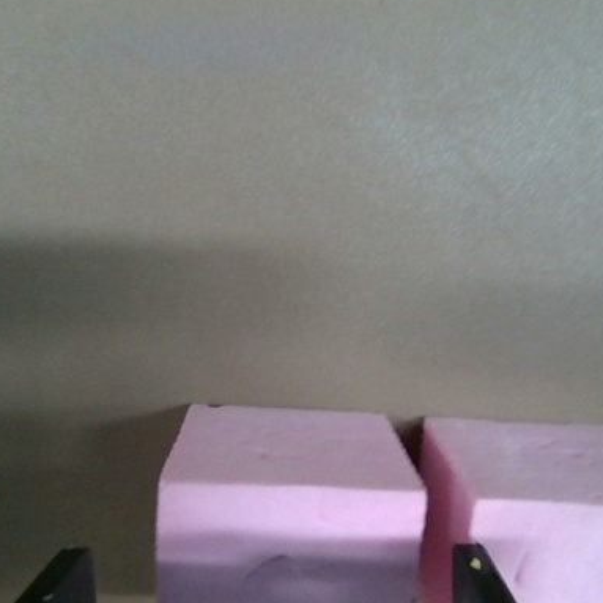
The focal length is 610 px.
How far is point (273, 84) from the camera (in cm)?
17.7
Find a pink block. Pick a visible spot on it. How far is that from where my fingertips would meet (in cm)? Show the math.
Where the fingertips would meet: pixel (275, 553), depth ≈ 16.4 cm
Pink block: pixel (292, 509), depth ≈ 14.2 cm
Forward = object depth − fingertip depth = 14.2 − 16.4 = -2.2 cm
Right of the fingertips ≈ 0.5 cm
Down from the fingertips ≈ -1.8 cm
Distance = √(forward² + right² + down²) = √((-2.2)² + 0.5² + (-1.8)²) = 2.9 cm
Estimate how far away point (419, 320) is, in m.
0.193
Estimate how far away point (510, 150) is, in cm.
18.3
